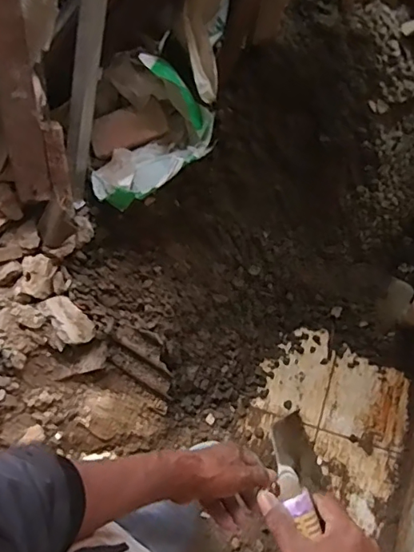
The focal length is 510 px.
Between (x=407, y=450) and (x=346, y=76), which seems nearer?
(x=346, y=76)

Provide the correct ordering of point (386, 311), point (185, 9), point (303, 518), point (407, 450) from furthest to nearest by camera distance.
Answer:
point (386, 311) > point (407, 450) > point (185, 9) > point (303, 518)

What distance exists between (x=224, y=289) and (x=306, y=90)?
53.1 cm

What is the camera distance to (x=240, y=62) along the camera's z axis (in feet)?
3.648

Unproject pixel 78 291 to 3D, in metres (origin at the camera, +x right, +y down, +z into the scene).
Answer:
(-0.311, 0.037, 1.275)

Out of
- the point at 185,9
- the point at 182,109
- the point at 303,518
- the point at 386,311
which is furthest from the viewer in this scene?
the point at 386,311

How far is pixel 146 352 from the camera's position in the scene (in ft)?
4.167

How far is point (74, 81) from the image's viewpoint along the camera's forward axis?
1025 millimetres

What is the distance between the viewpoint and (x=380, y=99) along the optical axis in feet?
4.038

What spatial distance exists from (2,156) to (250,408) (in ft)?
2.853

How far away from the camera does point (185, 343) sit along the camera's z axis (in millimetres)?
1322

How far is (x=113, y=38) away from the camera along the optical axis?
3.293 ft

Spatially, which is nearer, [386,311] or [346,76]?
[346,76]

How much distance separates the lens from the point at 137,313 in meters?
1.272

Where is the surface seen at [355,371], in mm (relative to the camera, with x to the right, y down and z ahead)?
(410, 259, 1373)

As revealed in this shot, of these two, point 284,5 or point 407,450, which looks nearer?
point 284,5

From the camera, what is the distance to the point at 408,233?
1352 millimetres

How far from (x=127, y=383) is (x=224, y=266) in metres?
0.402

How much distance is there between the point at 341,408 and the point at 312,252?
43.0cm

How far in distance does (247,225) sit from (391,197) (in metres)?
0.402

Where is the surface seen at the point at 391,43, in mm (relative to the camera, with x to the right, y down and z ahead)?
(441, -556, 1164)

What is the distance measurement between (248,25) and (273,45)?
6.9 centimetres

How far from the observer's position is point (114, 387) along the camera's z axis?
4.476 feet
